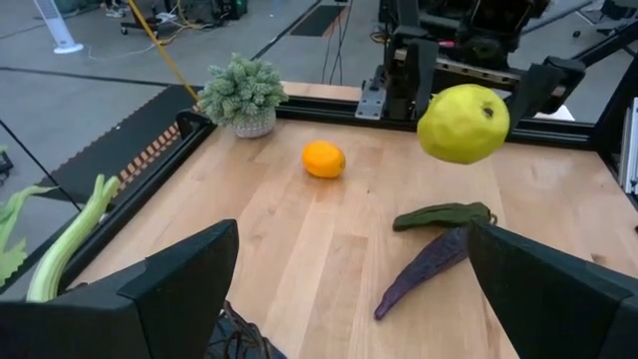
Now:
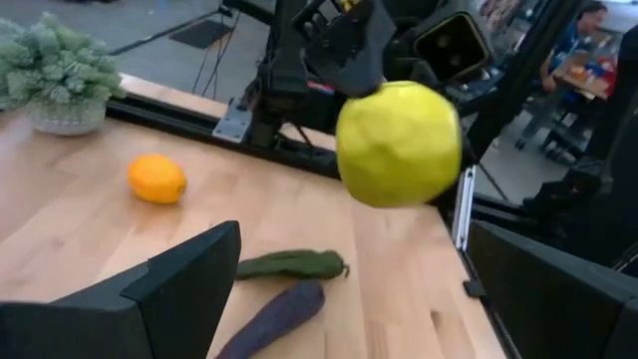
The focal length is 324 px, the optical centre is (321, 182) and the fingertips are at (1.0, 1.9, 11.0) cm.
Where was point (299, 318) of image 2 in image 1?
[455, 258]
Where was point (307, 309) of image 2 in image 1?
[461, 250]
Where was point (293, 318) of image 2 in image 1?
[449, 258]
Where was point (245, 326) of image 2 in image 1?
[410, 263]
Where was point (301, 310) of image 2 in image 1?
[456, 252]
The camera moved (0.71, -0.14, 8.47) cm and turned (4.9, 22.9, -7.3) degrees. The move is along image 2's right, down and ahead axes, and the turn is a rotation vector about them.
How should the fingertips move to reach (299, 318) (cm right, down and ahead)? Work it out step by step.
Match in image 1: (455, 258)
Lens distortion: small
Corrected for the turn = (455, 258) rotated by (-4.9, -22.9, 7.3) degrees = (309, 289)
Parallax in y = 289 - 318 = -29 px
Pixels from centre = 289 - 182 = 107 px
Depth = (focal length * move down - pixels from centre * move ahead) / parallax = (324 * (-0.14) - 107 * 8.47) / (-29) = (-45.36 - 906.29) / (-29) = -951.65 / (-29) = 32.8 cm
Right of the camera = (x - centre x) * depth / focal length = (299 - 321) * 32.8 / 324 = -2.2 cm
Down from the camera = (y - centre y) * depth / focal length = (318 - 182) * 32.8 / 324 = 13.8 cm
From the fingertips = (right, down, depth) - fingertips = (-2.2, 13.8, 32.8) - (1.0, 1.9, 11.0) = (-3.2, 11.9, 21.8) cm
If I closed now, would that point be between the fingertips? no
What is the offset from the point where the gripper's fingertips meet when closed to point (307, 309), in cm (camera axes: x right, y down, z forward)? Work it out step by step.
Match in image 1: (461, 250)
Lens distortion: small
Corrected for the turn = (461, 250) rotated by (-4.9, -22.9, 7.3) degrees = (315, 282)
Parallax in y = 282 - 309 = -27 px
Pixels from centre = 282 - 182 = 100 px
Depth = (focal length * move down - pixels from centre * move ahead) / parallax = (324 * (-0.14) - 100 * 8.47) / (-27) = (-45.36 - 847) / (-27) = -892.36 / (-27) = 33.1 cm
Right of the camera = (x - centre x) * depth / focal length = (307 - 321) * 33.1 / 324 = -1.4 cm
Down from the camera = (y - centre y) * depth / focal length = (309 - 182) * 33.1 / 324 = 13.0 cm
From the fingertips = (right, down, depth) - fingertips = (-1.4, 13.0, 33.1) - (1.0, 1.9, 11.0) = (-2.4, 11.1, 22.1) cm
If I closed now, would that point be between the fingertips? no
